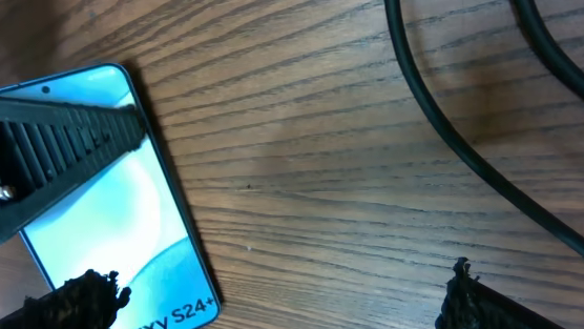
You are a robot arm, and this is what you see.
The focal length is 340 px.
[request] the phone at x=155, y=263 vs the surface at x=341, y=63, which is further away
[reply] the phone at x=155, y=263
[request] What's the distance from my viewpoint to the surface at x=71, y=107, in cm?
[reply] 15.2 cm
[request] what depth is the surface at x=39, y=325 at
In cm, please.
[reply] 6.4 cm
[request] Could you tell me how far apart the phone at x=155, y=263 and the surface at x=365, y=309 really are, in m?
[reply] 0.118 m
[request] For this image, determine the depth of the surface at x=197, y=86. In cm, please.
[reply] 16.7 cm
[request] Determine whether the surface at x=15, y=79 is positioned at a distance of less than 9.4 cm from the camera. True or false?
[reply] false
